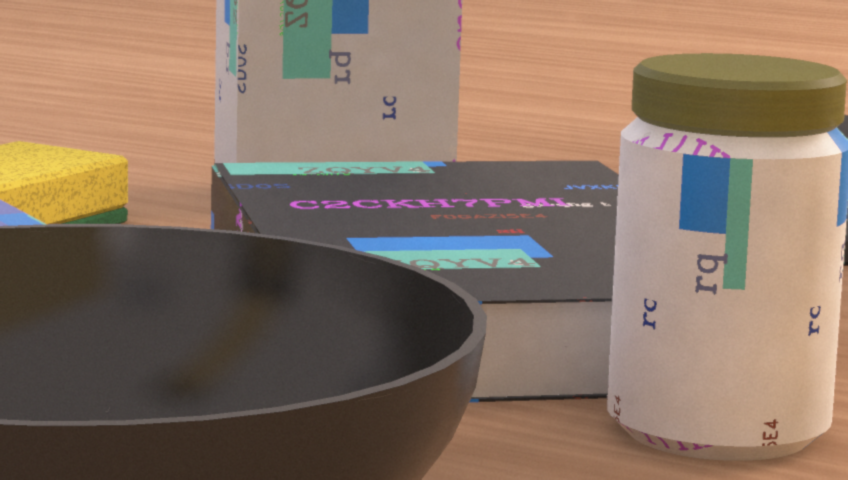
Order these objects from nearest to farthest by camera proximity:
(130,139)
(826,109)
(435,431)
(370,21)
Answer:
(435,431)
(826,109)
(370,21)
(130,139)

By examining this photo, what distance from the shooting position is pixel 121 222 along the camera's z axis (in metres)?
0.916

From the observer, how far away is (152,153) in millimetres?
1068

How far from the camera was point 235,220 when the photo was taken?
0.816 metres

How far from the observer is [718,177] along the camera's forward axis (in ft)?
2.027

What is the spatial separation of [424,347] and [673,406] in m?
0.095

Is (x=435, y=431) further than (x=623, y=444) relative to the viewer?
No

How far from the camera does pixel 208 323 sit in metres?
0.616

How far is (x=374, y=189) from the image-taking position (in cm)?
84.1

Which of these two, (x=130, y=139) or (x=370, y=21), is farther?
(x=130, y=139)

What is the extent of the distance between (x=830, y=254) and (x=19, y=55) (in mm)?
817

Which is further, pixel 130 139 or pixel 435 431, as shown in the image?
pixel 130 139

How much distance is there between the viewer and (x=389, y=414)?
47.8 centimetres

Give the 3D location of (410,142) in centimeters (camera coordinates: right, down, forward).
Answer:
(-0.5, -4.0, 94.5)

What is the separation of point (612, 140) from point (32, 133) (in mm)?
281

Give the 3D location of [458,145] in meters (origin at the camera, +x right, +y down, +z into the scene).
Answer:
(0.016, -0.045, 1.114)

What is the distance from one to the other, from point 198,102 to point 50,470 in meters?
0.780

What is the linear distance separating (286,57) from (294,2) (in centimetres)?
2.2

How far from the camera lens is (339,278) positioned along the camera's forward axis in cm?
60.1

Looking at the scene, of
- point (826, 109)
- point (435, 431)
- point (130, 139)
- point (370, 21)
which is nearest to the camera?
point (435, 431)

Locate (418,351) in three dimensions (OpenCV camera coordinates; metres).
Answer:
(-0.001, 0.027, 0.573)

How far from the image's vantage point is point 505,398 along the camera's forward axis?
27.14 inches

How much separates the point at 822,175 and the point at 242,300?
0.520ft
